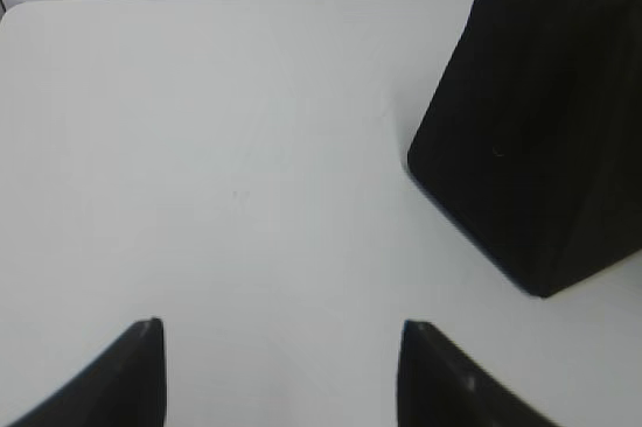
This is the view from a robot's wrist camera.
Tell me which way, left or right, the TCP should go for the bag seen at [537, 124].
For the bag seen at [537, 124], it's right.
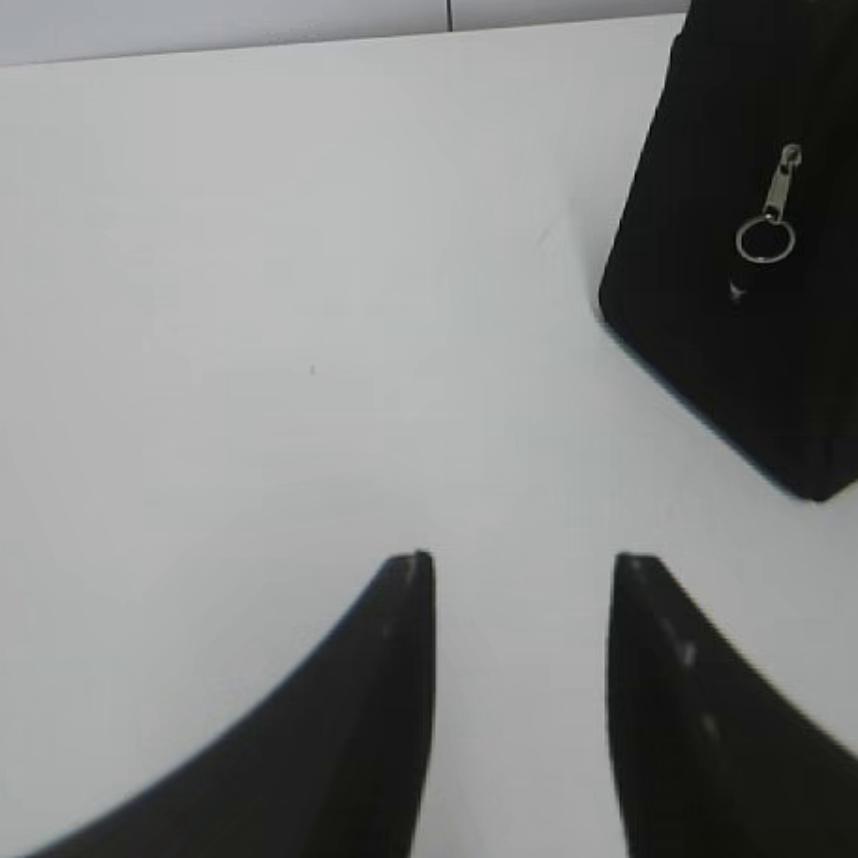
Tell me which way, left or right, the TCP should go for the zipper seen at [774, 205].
For the zipper seen at [774, 205], it's right.
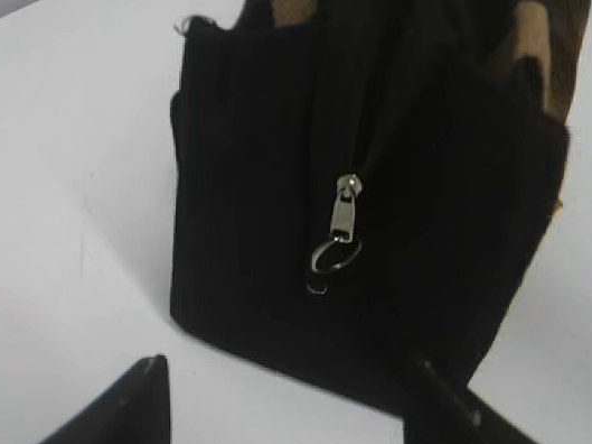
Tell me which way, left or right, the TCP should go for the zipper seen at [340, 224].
For the zipper seen at [340, 224], it's right.
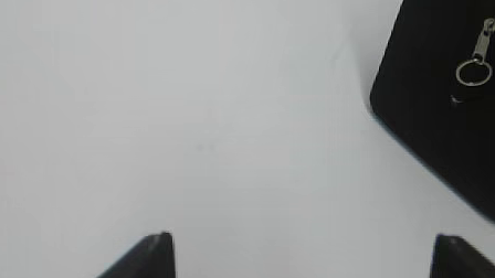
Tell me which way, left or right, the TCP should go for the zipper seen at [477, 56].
For the zipper seen at [477, 56], it's right.
